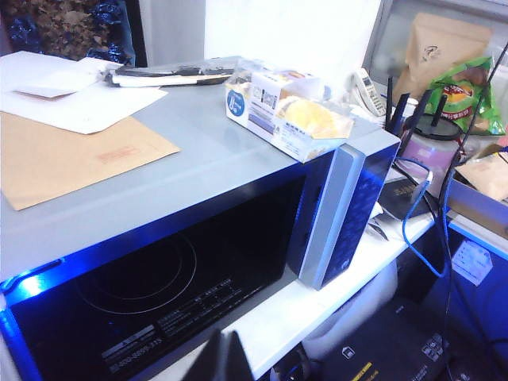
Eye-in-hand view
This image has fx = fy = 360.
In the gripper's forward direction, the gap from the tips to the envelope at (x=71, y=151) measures 9.1 inches.
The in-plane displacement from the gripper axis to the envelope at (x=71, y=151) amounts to 6.3 inches left and 1.8 inches down.
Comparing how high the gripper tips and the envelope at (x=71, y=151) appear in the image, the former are lower.
